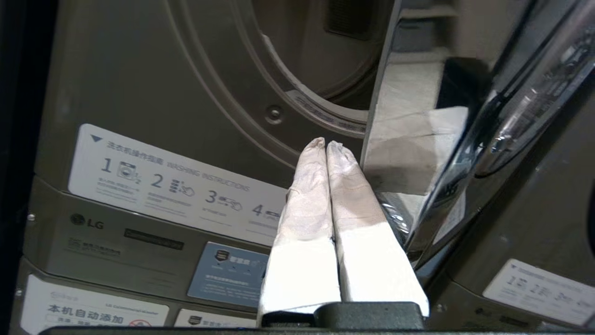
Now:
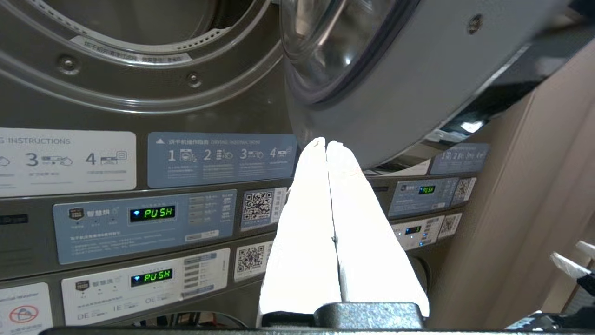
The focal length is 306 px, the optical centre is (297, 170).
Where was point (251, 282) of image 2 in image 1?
out of view
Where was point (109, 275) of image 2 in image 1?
[220, 318]
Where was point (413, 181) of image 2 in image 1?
[562, 328]
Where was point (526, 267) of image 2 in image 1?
out of view
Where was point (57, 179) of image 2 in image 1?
[222, 220]
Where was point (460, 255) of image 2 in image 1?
out of view
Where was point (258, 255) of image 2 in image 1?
out of view
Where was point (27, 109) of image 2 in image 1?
[229, 151]
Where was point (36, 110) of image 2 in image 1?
[236, 154]
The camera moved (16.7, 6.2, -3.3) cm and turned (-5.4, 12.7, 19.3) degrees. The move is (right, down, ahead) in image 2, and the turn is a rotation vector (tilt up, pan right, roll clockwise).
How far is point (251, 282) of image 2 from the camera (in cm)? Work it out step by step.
Same point in image 1: out of view, so can't triangulate
Estimated depth ≈ 70.9 cm
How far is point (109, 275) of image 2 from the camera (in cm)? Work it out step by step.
Same point in image 1: (220, 318)
Lens distortion: small
Without the rotation = (220, 318) rotated by (5.4, -12.7, -19.3) degrees = (201, 321)
Parallax in x = 201 - 109 = 92 px
Pixels from centre = 201 - 297 = -96 px
Depth = (focal length · move right - pixels from centre · move ahead) / parallax = (306 · 16.7 - (-96) · (-3.3)) / 92 = (5110.2 - 316.8) / 92 = 4793.4 / 92 = 52.1 cm
